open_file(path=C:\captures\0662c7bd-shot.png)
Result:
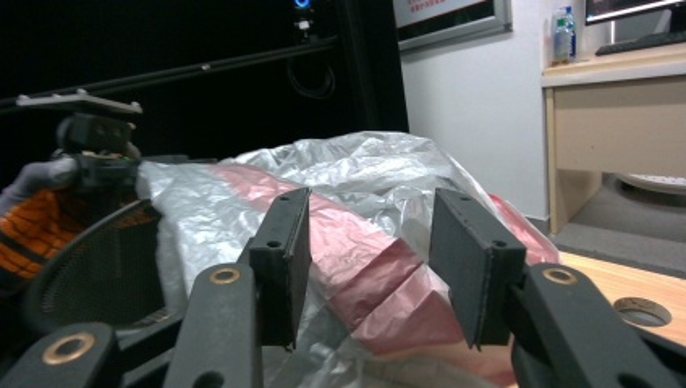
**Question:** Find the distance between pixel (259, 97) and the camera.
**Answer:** 1.55 metres

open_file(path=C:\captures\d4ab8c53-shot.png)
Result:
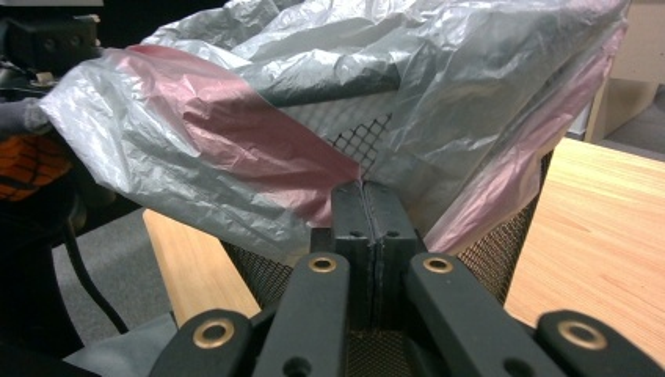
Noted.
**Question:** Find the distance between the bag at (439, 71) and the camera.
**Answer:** 0.09 metres

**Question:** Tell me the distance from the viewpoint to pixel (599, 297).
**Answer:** 0.31 metres

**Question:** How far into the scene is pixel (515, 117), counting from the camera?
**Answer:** 0.11 metres

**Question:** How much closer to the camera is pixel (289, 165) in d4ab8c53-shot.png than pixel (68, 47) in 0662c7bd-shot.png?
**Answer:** 0.99 metres

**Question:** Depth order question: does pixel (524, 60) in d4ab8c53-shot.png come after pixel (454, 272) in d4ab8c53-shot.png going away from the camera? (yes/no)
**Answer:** yes

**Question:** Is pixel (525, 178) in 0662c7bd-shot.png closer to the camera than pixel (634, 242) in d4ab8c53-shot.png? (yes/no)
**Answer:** no

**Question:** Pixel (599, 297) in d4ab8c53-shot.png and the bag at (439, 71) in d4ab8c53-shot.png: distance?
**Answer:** 0.33 metres

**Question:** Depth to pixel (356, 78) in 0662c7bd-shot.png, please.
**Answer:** 1.68 metres

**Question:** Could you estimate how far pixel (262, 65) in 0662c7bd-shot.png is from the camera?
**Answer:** 1.53 metres

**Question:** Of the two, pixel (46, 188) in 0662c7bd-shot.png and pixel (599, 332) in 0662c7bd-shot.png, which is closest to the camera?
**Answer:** pixel (599, 332) in 0662c7bd-shot.png

